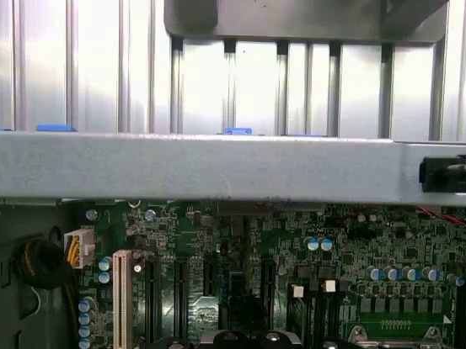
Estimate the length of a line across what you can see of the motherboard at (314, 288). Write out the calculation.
True size ≈ 27.4 cm
Edges: (78, 280), (457, 293)
Apparent size = √((457 − 78)² + (293 − 280)²) = 379 px
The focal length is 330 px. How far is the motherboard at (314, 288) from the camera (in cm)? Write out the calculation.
Depth = focal length × true size ÷ apparent size = 330 × 27.4 ÷ 379 = 23.9 cm
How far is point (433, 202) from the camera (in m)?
0.086
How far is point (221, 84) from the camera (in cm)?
24.9
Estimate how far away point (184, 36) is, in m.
0.245
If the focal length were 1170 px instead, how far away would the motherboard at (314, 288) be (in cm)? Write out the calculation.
Depth = focal length × true size ÷ apparent size = 1170 × 27.4 ÷ 379 = 84.6 cm
